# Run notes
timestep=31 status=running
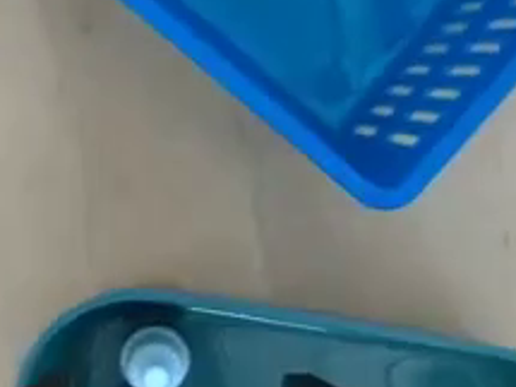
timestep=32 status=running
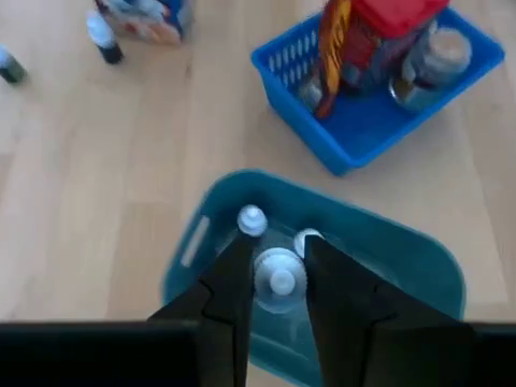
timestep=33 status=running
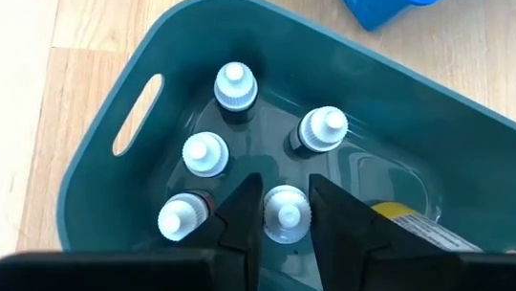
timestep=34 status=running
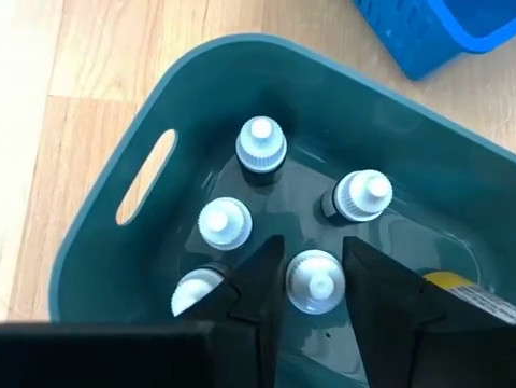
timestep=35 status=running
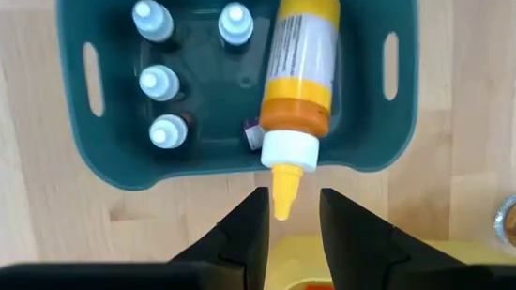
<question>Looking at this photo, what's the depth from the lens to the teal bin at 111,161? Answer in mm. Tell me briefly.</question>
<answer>142 mm, roughly.</answer>
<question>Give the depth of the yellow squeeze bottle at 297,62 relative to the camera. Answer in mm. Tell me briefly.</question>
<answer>Its depth is about 146 mm.</answer>
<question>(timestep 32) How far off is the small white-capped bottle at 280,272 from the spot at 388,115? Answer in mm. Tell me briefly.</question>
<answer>They're about 251 mm apart.</answer>
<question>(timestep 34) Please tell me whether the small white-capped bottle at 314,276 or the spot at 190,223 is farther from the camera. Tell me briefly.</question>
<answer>Looks like the spot at 190,223.</answer>
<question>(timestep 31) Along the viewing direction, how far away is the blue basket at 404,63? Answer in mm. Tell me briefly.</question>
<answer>237 mm from the camera.</answer>
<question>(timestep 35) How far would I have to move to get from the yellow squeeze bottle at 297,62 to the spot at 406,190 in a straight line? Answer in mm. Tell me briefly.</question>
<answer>My estimate is 130 mm.</answer>
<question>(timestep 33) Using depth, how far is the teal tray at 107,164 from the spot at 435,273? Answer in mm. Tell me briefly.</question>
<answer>I get 102 mm.</answer>
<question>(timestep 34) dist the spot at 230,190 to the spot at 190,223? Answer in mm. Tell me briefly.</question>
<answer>~22 mm</answer>
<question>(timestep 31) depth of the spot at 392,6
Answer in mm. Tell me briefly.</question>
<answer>240 mm, roughly.</answer>
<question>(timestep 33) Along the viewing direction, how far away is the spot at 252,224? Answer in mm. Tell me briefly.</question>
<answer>The spot at 252,224 sits about 72 mm away.</answer>
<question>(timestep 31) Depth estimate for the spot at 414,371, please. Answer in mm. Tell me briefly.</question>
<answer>Looks like 246 mm.</answer>
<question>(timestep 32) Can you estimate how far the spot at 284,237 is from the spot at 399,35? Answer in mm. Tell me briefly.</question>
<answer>The distance is about 156 mm.</answer>
